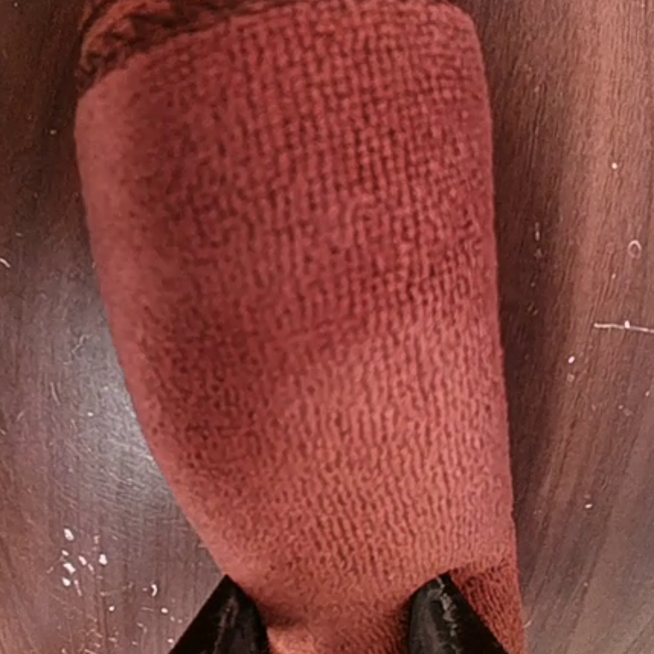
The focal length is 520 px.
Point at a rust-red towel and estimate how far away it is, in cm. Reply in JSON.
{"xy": [284, 110], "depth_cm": 6.1}
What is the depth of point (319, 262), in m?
0.065
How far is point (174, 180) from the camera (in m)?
0.063
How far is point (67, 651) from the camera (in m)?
0.154
